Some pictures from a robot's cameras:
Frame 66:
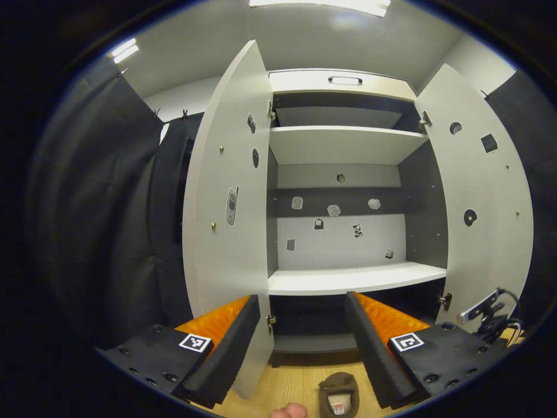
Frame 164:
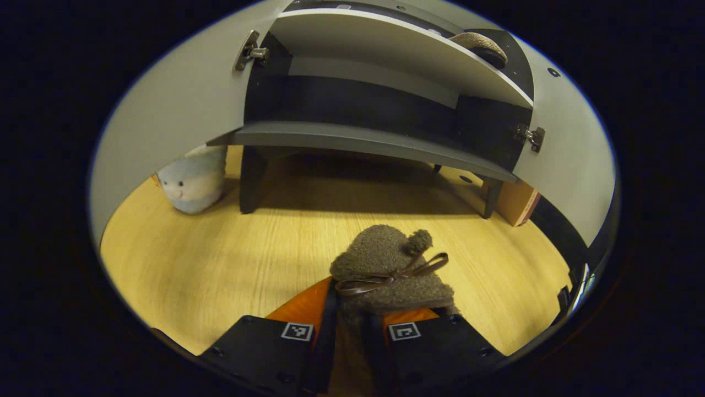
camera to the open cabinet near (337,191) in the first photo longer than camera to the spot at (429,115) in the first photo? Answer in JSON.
{"estimate": true}

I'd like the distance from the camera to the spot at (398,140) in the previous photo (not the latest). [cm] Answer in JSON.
{"estimate_cm": 46.2}

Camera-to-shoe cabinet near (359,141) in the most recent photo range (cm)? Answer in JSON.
{"estimate_cm": 24.3}

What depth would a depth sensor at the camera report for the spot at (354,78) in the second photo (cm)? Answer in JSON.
{"estimate_cm": 36.6}

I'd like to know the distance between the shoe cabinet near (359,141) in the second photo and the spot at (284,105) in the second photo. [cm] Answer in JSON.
{"estimate_cm": 30.9}

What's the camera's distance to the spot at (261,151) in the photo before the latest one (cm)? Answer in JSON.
{"estimate_cm": 41.0}

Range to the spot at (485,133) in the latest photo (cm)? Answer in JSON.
{"estimate_cm": 36.5}

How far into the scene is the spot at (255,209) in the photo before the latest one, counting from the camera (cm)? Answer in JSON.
{"estimate_cm": 36.2}

